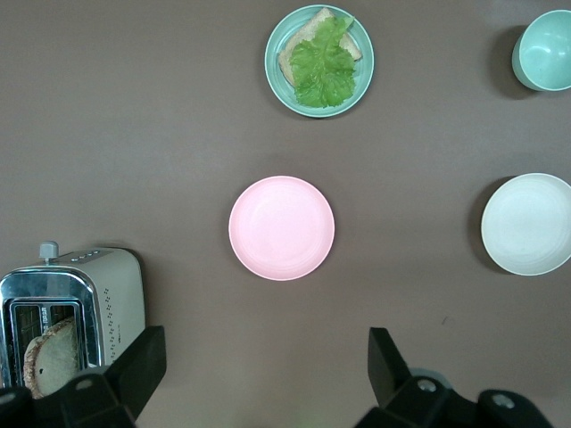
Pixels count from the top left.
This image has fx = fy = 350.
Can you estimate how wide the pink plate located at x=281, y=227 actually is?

approximately 8.0 inches

